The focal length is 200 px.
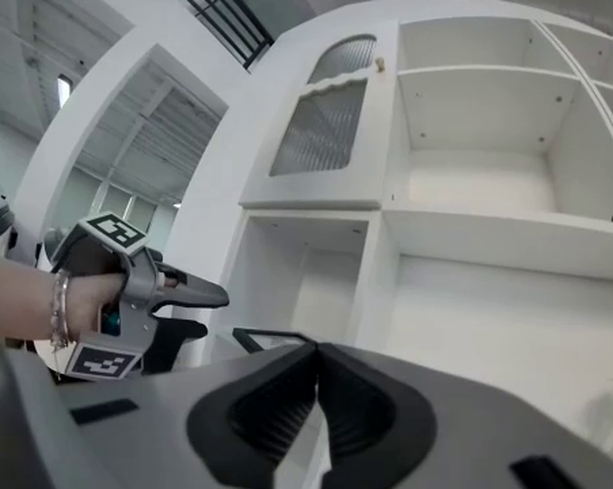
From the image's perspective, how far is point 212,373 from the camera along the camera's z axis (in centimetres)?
7.1

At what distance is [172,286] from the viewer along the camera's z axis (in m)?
0.210

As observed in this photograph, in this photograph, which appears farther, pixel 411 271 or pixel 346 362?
pixel 411 271

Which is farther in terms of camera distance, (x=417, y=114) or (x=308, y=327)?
(x=308, y=327)

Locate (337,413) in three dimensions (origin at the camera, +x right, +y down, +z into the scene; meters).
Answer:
(0.014, 0.086, 0.085)

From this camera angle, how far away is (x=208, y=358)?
0.360 meters

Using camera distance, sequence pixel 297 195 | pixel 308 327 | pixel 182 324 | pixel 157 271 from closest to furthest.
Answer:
pixel 157 271
pixel 182 324
pixel 297 195
pixel 308 327

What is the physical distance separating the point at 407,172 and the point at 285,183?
11.92 inches

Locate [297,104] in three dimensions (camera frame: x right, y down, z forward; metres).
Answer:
(-0.025, -0.335, 0.433)

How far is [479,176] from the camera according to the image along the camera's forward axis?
0.395 m

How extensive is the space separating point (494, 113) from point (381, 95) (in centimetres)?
27.7

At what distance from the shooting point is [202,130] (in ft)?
6.782

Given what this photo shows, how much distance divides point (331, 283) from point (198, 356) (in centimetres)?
66.0

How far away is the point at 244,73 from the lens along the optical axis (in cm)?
149.2

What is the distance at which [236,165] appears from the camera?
996 mm

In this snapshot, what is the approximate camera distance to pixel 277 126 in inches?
17.33

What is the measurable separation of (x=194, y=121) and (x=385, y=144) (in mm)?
2467

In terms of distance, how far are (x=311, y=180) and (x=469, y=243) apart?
0.283 m

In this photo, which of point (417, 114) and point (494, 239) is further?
point (417, 114)

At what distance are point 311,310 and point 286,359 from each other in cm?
47.1

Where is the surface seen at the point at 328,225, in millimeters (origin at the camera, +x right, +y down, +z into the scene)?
(38, -32, 341)

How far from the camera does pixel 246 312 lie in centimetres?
43.1

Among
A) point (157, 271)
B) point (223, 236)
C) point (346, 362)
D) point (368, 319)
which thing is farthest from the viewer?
point (223, 236)
